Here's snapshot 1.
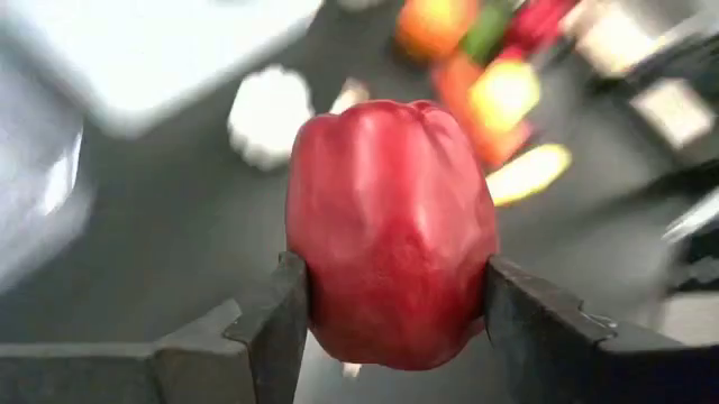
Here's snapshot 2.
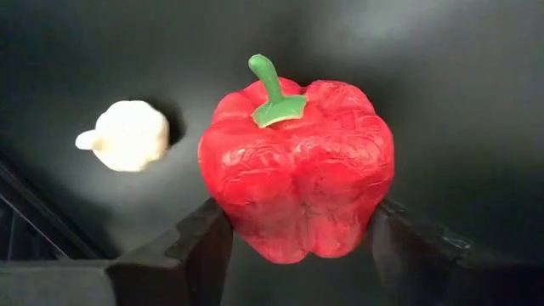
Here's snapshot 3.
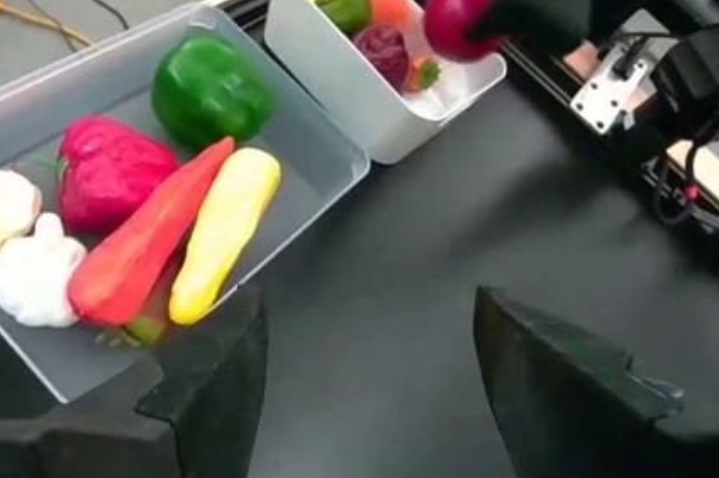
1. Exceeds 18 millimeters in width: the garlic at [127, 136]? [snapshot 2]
Yes.
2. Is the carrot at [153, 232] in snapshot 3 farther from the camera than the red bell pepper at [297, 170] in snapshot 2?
Yes.
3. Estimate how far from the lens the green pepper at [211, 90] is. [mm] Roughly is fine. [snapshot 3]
380
